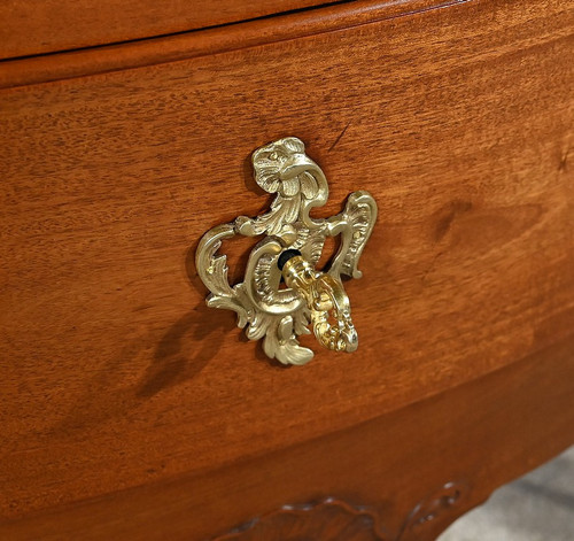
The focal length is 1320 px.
[request] How long is the golden metal hardware, as best you can tell? Tell me briefly.
[reply] I'd guess 9.2 centimeters.
[request] With the gripper opened to 5 centimeters, will the golden metal hardware fit between the fingers? (yes/no)
[reply] No.
[request] Camera distance of the golden metal hardware? Tell me briefly.
[reply] 55.0 centimeters from the camera.
